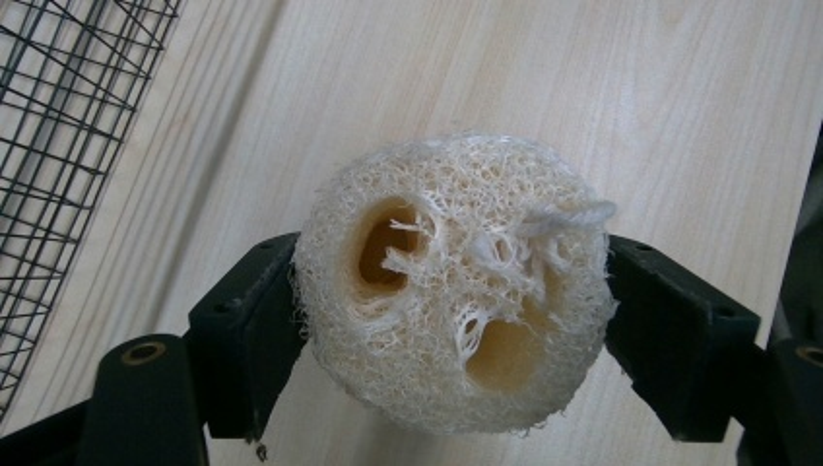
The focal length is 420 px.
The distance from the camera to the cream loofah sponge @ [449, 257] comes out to 0.079 m.
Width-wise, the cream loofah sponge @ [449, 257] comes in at 0.051 m.
